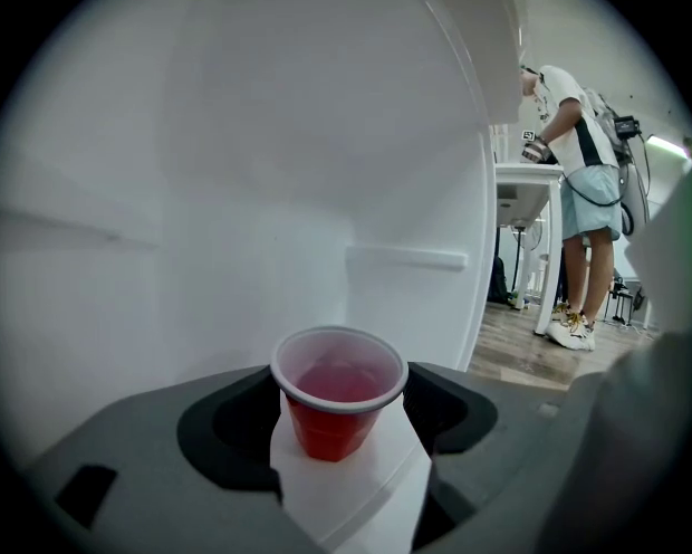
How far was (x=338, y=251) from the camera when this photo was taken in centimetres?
21.0

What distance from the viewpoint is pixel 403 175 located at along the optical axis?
6.45 inches

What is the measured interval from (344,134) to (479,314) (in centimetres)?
23.6

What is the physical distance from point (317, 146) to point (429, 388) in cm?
22.8

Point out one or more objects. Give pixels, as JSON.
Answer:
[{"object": "cup", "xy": [337, 389]}, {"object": "white ledge", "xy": [363, 502]}]

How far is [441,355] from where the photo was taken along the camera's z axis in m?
0.148

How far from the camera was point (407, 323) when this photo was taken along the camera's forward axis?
0.172 meters

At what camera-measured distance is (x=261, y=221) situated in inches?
5.61

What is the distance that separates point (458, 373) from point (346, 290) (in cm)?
17.4

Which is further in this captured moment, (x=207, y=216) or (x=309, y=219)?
(x=309, y=219)

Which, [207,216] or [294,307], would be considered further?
[294,307]

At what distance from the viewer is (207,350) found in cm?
12.1

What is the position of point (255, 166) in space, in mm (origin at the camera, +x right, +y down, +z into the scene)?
(-83, -101, 127)

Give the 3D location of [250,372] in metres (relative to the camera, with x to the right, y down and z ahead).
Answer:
(-0.044, 0.044, 0.065)

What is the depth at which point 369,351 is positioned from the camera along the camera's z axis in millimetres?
95

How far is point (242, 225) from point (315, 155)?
11.0 centimetres

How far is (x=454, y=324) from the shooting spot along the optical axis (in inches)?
5.48

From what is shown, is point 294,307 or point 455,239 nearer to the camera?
point 455,239
